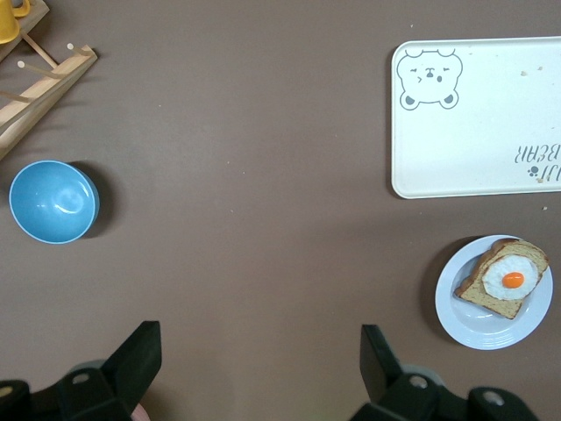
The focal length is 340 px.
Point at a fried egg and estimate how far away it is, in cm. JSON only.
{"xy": [511, 276], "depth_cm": 58.8}
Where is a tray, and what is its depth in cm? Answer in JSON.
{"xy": [476, 103], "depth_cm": 59.3}
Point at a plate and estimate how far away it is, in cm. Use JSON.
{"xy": [479, 329], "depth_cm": 63.4}
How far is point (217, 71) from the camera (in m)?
0.57
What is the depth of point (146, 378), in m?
0.14
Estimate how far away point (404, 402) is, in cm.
9.8
